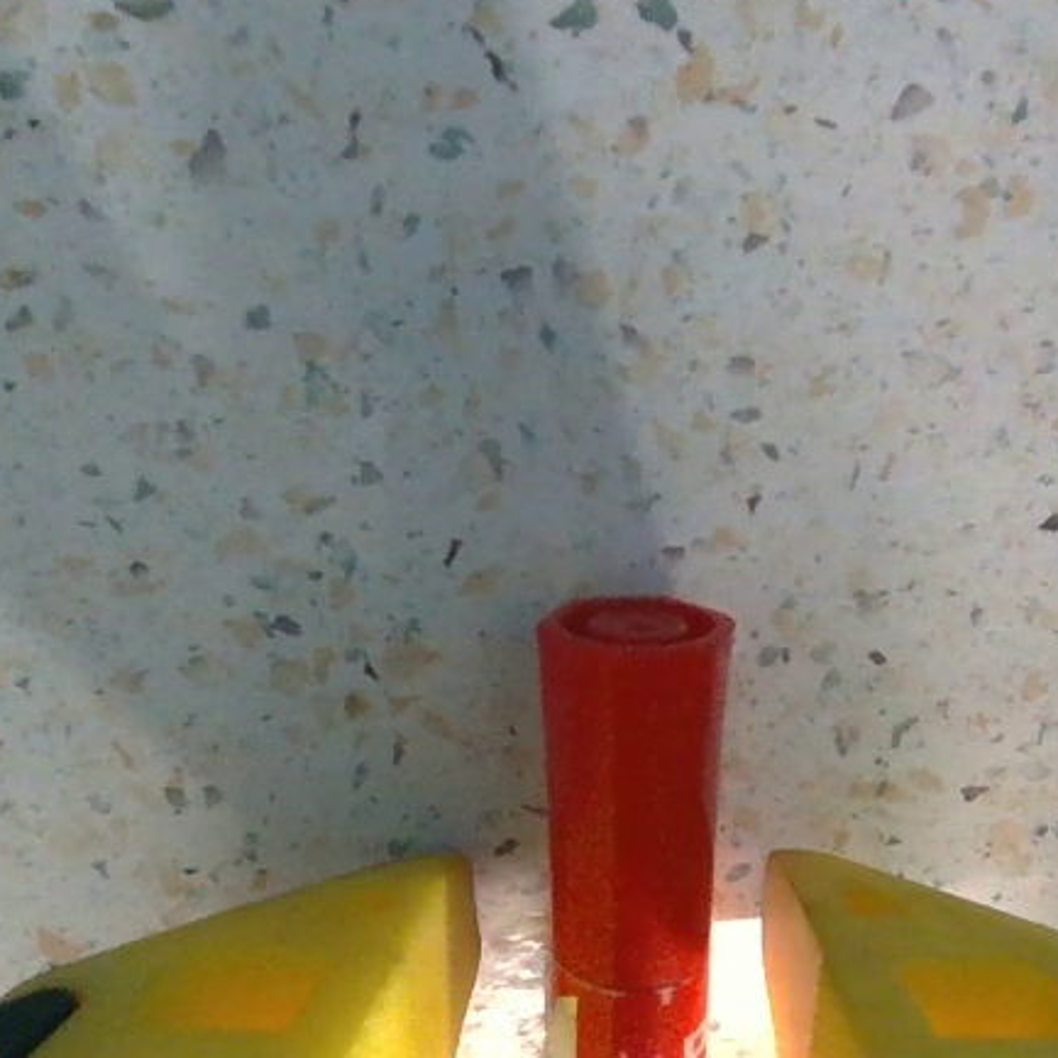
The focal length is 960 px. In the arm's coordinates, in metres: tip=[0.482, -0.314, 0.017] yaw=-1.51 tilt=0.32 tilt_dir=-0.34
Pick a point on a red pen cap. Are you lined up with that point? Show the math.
Red pen cap: pixel (636, 773)
Where the gripper would land: (611, 897)
Error right in the picture ≈ 0.001 m
Error up in the picture ≈ 0.017 m
Picture right, in the arm's axes = (cos(yaw), sin(yaw)) = (cos(-1.51), sin(-1.51)) = (0.061, -0.998)
Picture up, in the arm's axes = (-sin(yaw), cos(yaw)) = (0.998, 0.061)
Move = error right · picture right + error up · picture up = 0.001 · (0.061, -0.998) + 0.017 · (0.998, 0.061) = (0.017, 0.000) m
Goal = tip + move = (0.482, -0.314) + (0.017, 0.000) = (0.499, -0.314) m
Distance to move = √(0.017² + 0.000²) = 0.017 m
Lined up (within 0.02 m)? 0.017 < 0.02, so yes
